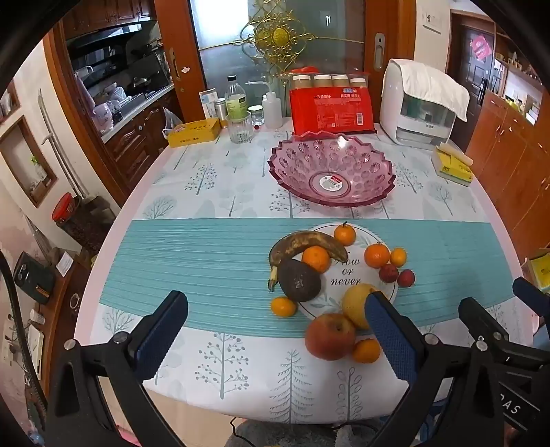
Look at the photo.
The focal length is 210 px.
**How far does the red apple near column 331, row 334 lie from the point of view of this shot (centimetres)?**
23.8 centimetres

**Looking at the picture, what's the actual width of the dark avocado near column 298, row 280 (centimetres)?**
6.9 centimetres

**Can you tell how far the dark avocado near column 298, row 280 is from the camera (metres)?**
0.292 metres

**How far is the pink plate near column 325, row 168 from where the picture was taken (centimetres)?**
50.7 centimetres

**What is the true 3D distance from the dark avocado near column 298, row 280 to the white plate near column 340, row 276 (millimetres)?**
92 millimetres

